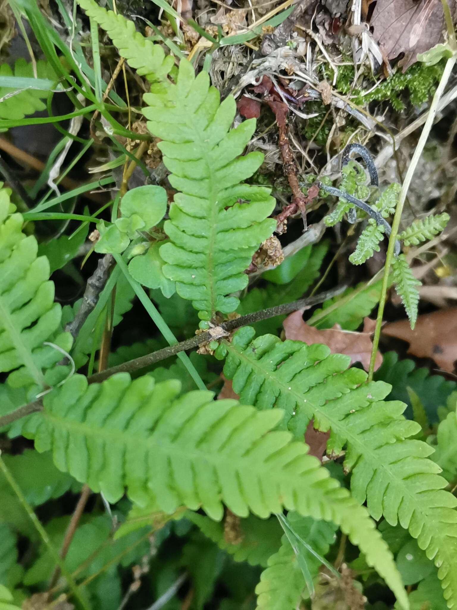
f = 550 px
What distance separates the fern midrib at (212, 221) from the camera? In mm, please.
124
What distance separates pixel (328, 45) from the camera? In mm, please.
148
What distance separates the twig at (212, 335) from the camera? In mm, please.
136
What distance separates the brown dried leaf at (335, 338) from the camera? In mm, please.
168
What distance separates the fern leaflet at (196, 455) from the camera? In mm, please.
108
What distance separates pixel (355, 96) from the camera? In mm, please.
151
